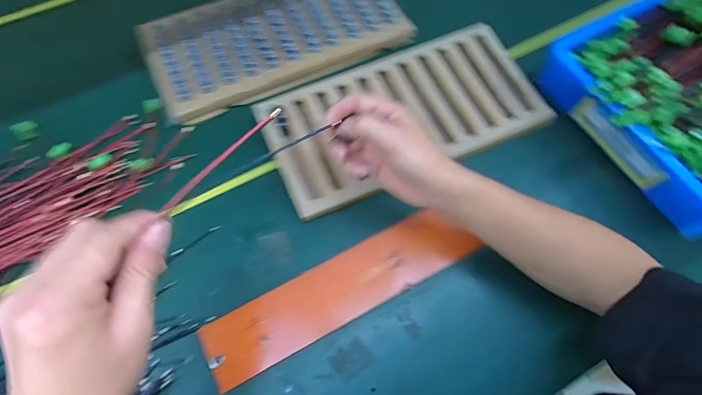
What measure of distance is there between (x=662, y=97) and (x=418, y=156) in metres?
0.316

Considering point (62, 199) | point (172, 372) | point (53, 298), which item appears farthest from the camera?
point (62, 199)

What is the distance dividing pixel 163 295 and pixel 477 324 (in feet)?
1.170

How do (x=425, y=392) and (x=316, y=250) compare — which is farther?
(x=316, y=250)

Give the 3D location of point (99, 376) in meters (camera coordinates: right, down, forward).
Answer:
(-0.136, 0.097, 0.209)

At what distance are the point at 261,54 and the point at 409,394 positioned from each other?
470 millimetres

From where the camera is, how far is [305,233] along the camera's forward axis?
1.532 feet

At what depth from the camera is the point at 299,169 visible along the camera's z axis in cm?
48.2

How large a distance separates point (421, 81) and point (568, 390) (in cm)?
40.3

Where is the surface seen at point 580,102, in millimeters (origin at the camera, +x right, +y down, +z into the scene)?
(300, -125, 505)

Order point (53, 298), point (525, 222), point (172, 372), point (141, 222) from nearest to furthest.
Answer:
1. point (53, 298)
2. point (141, 222)
3. point (525, 222)
4. point (172, 372)

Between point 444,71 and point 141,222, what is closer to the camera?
point 141,222

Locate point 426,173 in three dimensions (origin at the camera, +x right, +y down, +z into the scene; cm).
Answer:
(7.2, -2.3, 36.8)

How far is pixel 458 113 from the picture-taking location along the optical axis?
52.3 cm

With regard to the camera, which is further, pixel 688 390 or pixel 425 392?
pixel 425 392

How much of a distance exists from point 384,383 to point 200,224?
28.3 cm

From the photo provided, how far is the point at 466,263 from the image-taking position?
0.443m

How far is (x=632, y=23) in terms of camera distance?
51.7cm

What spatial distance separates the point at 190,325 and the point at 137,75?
1.315ft

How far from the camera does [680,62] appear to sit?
481 millimetres

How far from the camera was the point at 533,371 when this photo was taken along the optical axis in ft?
1.323

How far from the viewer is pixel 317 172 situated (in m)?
0.481

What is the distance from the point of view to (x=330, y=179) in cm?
48.0
